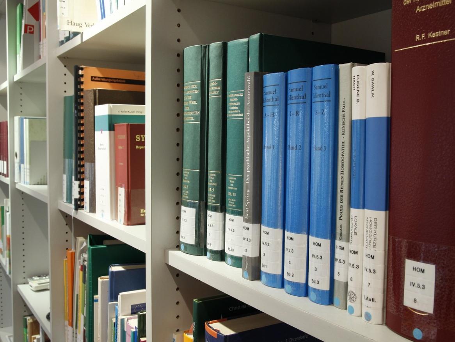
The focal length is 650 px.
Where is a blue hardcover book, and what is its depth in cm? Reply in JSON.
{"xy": [376, 190], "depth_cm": 56.9}
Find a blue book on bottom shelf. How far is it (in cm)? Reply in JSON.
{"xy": [322, 183], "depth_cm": 61.3}
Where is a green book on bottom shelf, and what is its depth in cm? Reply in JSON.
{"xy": [216, 151], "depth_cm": 74.9}
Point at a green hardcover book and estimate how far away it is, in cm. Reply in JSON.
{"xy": [235, 151], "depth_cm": 71.9}
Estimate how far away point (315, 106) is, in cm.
62.1
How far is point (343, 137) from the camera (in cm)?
60.0
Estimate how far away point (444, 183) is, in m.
0.520
